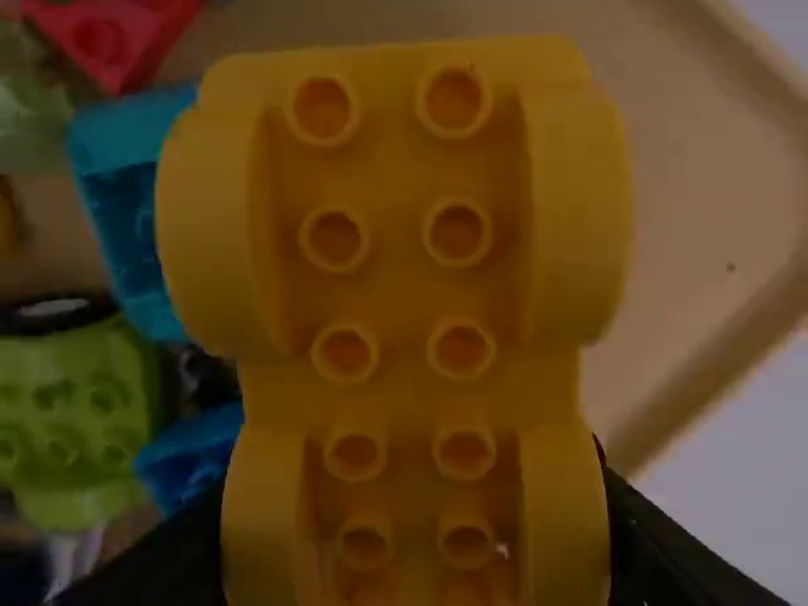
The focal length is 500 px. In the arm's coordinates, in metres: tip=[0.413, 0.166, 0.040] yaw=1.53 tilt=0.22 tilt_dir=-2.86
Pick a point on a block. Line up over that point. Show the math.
Block: pixel (405, 285)
Where the gripper would land: (417, 486)
Error right in the image ≈ -0.001 m
Error up in the image ≈ 0.043 m
Image right, in the arm's axes = (cos(yaw), sin(yaw)) = (cos(1.53), sin(1.53)) = (0.041, 0.999)
Image up, in the arm's axes = (-sin(yaw), cos(yaw)) = (-0.999, 0.041)
Move = error right * image right + error up * image up = -0.001 * (0.041, 0.999) + 0.043 * (-0.999, 0.041) = (-0.043, 0.001) m
Target = tip + move = (0.413, 0.166) + (-0.043, 0.001) = (0.370, 0.167) m
Distance to move = sqrt((-0.043)^2 + 0.001^2) = 0.043 m
Lined up before the move (within 0.02 m)? 0.043 >= 0.02, so no
